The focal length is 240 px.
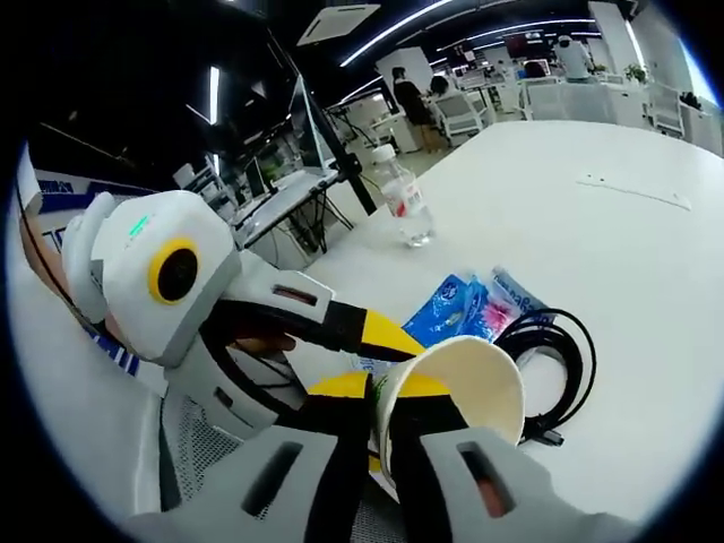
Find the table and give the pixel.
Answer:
(611, 227)

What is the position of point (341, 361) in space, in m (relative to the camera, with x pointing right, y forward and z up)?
(-0.041, 0.289, -0.124)

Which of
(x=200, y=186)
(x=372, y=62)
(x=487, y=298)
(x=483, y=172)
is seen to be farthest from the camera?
(x=372, y=62)

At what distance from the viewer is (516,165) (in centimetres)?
47.7

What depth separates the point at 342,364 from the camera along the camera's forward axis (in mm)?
284

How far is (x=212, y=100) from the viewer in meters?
2.333

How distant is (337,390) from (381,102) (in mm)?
5455

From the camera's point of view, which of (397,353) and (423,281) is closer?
(397,353)

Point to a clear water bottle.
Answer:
(404, 204)

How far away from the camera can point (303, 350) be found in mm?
335

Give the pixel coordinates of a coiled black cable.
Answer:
[554, 352]

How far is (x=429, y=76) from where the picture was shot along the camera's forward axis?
343.5 centimetres

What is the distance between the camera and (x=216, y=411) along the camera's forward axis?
0.257 ft

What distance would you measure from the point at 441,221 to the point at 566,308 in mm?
286

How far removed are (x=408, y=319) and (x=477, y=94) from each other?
374.7 centimetres

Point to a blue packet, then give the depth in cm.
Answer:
(453,306), 25.1 cm

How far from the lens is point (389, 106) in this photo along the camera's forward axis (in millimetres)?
4282

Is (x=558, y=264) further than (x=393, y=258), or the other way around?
(x=393, y=258)

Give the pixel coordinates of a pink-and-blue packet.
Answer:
[503,300]

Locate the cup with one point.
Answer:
(458, 390)

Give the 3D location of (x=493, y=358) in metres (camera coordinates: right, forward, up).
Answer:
(0.063, 0.107, -0.049)

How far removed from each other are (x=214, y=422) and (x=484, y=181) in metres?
0.590

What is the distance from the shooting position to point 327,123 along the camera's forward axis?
1.830ft
